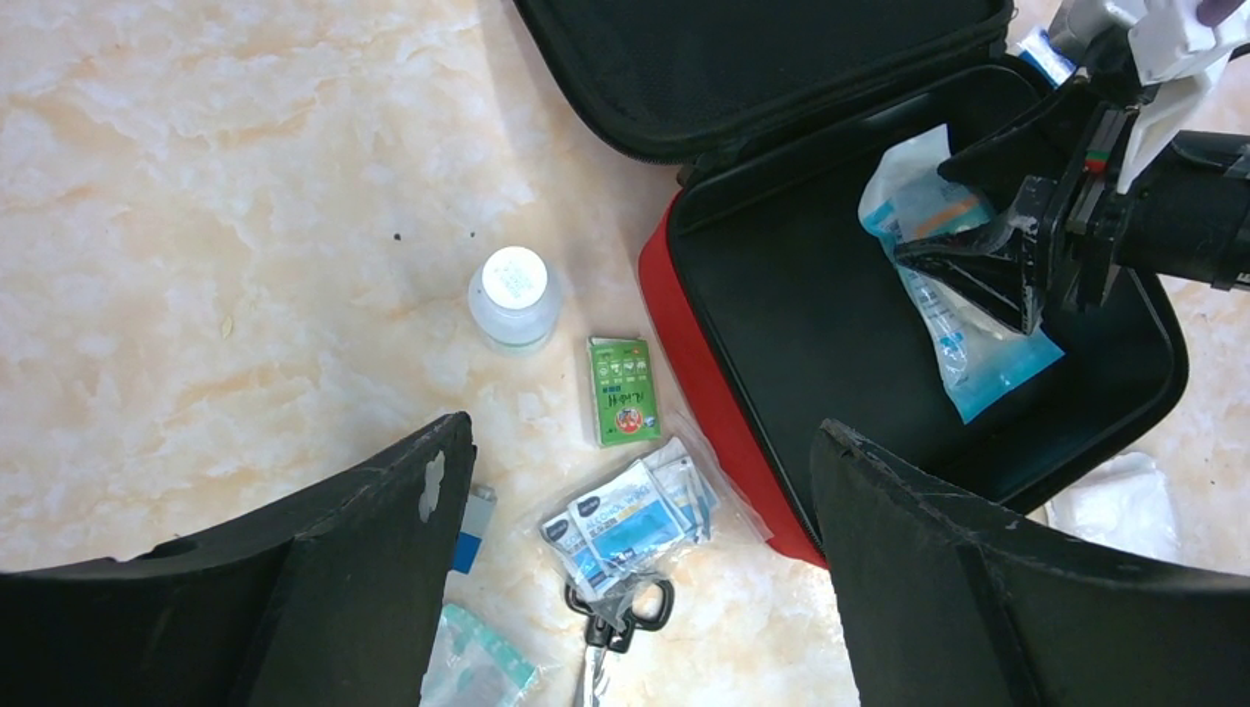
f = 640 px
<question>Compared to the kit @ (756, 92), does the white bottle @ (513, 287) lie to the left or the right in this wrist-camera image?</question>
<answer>left</answer>
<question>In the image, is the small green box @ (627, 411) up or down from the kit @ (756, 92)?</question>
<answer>down</answer>
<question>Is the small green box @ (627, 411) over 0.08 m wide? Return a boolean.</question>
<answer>False</answer>
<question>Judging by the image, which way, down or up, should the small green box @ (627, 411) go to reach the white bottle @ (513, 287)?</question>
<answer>up</answer>
